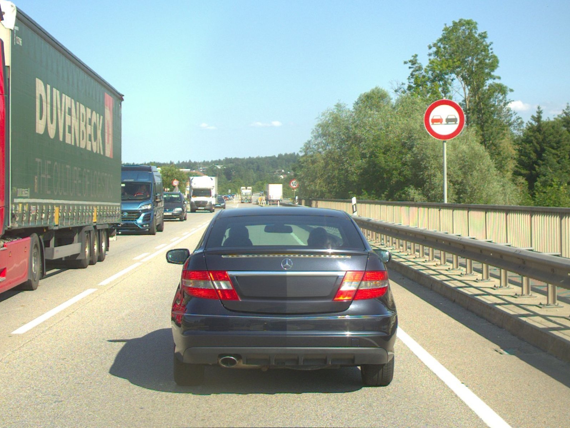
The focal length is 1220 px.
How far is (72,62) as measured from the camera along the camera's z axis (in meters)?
20.9

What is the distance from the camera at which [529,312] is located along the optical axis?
45.0 feet

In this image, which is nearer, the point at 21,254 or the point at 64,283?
the point at 21,254

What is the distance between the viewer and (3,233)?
51.2ft

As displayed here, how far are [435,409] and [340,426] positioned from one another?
3.10 feet

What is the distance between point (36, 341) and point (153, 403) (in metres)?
3.99

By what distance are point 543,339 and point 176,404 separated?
4769mm

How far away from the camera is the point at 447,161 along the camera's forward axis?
255ft

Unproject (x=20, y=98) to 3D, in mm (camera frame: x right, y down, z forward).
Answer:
(-3610, -1558, 16600)

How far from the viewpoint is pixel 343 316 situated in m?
8.21

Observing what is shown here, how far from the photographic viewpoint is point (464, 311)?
15.7 meters

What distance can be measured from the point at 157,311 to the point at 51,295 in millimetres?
2867

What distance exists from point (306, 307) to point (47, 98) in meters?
11.2

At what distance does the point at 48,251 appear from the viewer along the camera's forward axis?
19393mm

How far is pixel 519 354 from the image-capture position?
11.6 metres

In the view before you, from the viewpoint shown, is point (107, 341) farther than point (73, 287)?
No

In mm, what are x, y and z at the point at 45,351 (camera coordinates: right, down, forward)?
(-2278, 1301, 11591)

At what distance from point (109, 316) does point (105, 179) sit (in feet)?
34.4

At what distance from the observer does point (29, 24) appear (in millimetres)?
17106

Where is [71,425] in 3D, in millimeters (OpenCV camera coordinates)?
(-1404, 1380, 8021)

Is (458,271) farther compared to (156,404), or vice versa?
(458,271)

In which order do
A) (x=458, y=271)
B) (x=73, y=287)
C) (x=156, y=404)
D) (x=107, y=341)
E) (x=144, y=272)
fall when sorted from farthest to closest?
(x=144, y=272)
(x=458, y=271)
(x=73, y=287)
(x=107, y=341)
(x=156, y=404)

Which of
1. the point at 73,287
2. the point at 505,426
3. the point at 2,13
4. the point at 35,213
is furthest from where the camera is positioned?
the point at 73,287
